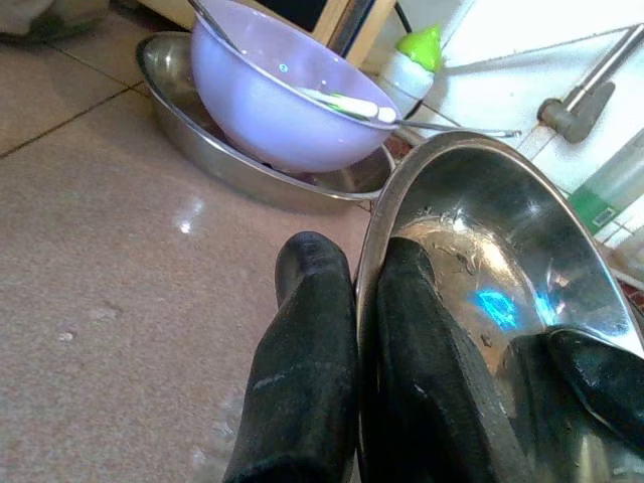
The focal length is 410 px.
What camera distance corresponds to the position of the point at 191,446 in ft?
0.408

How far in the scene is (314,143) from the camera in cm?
22.0

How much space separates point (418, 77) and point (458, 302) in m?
0.303

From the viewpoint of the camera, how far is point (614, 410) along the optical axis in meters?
0.147

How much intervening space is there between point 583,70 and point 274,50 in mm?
398

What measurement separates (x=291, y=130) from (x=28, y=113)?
129 millimetres

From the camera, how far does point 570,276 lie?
0.189 m

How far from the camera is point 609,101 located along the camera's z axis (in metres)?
0.502

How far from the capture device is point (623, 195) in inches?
20.30

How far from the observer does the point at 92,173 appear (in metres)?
0.189

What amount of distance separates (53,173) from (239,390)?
4.99 inches

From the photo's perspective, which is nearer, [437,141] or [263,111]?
[437,141]

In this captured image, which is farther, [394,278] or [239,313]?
[239,313]

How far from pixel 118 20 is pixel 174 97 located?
0.128m

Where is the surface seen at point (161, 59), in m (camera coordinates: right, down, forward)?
(-0.100, -0.113, 0.249)

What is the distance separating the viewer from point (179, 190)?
0.211 m

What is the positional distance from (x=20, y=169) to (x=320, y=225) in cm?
15.1

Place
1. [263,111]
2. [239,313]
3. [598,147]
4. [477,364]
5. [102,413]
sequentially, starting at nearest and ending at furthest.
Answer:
[477,364] < [102,413] < [239,313] < [263,111] < [598,147]

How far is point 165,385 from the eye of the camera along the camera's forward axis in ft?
0.439

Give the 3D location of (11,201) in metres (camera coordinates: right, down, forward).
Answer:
(-0.121, -0.016, 0.157)

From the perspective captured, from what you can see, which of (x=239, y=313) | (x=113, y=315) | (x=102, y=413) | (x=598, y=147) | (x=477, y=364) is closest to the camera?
(x=477, y=364)

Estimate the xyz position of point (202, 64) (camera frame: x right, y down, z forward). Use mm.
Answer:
(-65, -96, 218)

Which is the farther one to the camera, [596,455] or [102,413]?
[596,455]
